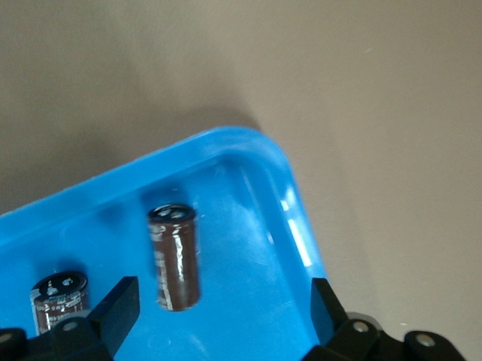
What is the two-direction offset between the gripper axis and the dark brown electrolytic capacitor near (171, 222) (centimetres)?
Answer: To center the dark brown electrolytic capacitor near (171, 222) on the tool axis, the gripper moves 3.1 centimetres to the left and 4.0 centimetres up.
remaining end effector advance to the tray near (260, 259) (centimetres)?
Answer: About 4.9 centimetres, forward only.
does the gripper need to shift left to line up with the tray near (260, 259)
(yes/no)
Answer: No
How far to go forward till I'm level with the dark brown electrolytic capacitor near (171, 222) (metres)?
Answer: The dark brown electrolytic capacitor near (171, 222) is 0.007 metres ahead.
